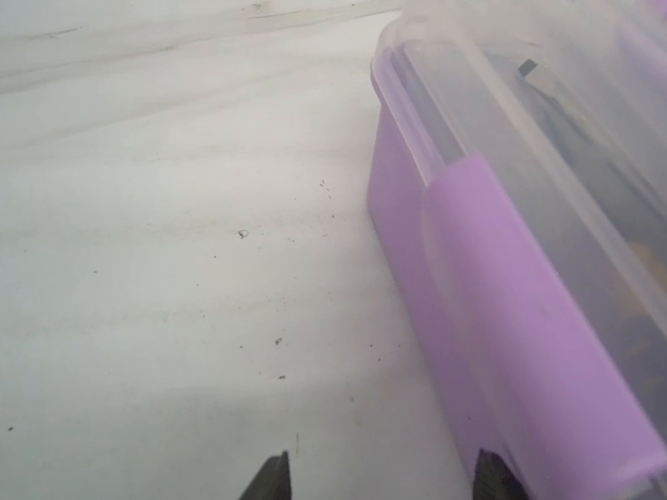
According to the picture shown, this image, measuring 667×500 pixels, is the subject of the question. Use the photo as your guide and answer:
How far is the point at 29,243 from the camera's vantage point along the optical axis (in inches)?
7.09

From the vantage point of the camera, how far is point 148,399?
5.90 inches

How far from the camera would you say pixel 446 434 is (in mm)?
149

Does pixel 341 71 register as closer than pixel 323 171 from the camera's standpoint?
No

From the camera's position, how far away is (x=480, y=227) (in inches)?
3.35

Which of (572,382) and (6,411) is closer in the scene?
(572,382)

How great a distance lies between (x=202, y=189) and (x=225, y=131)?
0.041 metres

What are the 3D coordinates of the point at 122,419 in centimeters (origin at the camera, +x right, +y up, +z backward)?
(-6.9, -5.3, -14.6)

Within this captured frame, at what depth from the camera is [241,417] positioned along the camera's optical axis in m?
0.148

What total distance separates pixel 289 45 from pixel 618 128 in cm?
24.7

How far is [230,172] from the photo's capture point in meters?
0.212

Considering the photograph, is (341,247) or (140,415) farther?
(341,247)

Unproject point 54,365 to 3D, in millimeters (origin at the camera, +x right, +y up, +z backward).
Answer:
(-94, -37, -154)

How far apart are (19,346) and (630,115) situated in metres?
0.197

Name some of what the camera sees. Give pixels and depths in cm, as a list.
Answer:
- latch [534,335]: 7.2 cm

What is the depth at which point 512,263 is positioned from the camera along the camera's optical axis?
7.9 cm

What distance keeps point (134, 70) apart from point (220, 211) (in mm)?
115

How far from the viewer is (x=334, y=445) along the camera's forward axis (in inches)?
5.70
